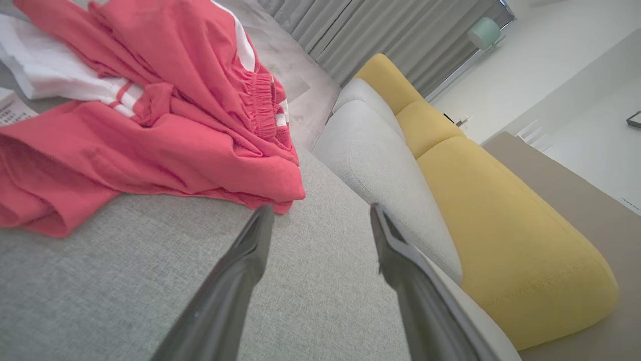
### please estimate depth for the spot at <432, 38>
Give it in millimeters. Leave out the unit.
3014

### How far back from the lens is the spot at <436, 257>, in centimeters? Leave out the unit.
71.1

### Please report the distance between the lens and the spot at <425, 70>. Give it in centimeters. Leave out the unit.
321.0

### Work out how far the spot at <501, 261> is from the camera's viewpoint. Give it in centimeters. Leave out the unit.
76.1

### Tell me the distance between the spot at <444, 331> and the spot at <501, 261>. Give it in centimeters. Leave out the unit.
91.0

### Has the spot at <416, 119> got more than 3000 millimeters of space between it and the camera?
No

